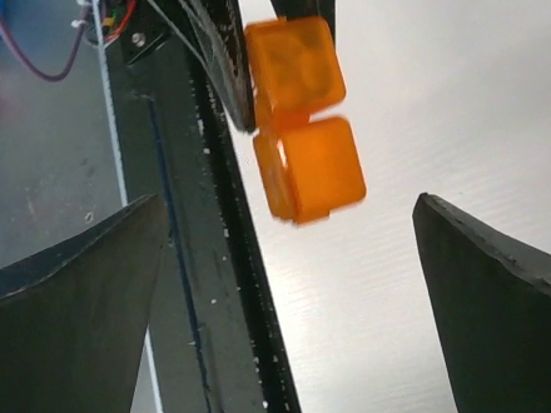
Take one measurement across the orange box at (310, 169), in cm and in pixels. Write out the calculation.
Physical size ≈ 2.7 cm
Endpoints: (300, 126), (322, 218)
Size in pixels = √((322 − 300)² + (218 − 126)²) = 95 px
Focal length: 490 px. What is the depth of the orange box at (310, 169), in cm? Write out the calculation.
Depth = focal length × physical size / size in pixels = 490 × 2.7 / 95 = 13.9 cm
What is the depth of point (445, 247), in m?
0.123
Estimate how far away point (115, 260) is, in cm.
10.8
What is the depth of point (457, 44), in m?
0.316
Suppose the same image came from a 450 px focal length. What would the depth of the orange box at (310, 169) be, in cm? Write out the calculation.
Depth = focal length × physical size / size in pixels = 450 × 2.7 / 95 = 12.8 cm
